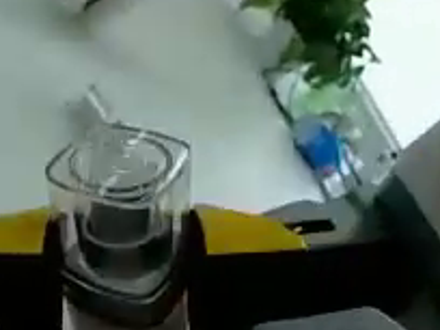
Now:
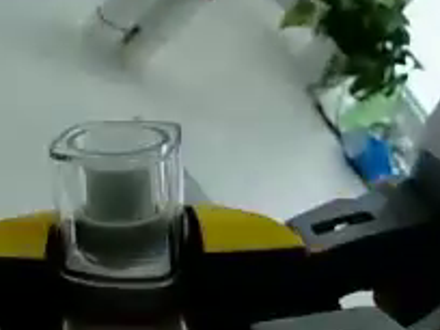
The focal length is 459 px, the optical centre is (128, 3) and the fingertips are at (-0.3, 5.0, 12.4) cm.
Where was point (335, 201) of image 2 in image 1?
[300, 202]
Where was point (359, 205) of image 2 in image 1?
[322, 212]
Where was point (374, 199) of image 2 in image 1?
[340, 210]
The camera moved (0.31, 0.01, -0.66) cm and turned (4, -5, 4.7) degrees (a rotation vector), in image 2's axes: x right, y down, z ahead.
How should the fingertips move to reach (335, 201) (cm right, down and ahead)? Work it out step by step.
In image 1: (300, 202)
Lens distortion: too large to triangulate
Estimated depth ≈ 15.2 cm
Right of the camera ≈ 8.0 cm
Down from the camera ≈ 7.6 cm
From the fingertips = (right, down, depth) − fingertips = (8.0, 7.6, 15.2) − (-0.3, 5.0, 12.4) = (8.3, 2.6, 2.8) cm
Between the fingers? no
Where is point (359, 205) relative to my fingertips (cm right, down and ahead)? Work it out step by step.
In image 1: (322, 212)
Lens distortion: too large to triangulate
Estimated depth ≈ 14.5 cm
Right of the camera ≈ 8.7 cm
Down from the camera ≈ 7.6 cm
From the fingertips = (right, down, depth) − fingertips = (8.7, 7.6, 14.5) − (-0.3, 5.0, 12.4) = (9.0, 2.6, 2.1) cm
Between the fingers? no
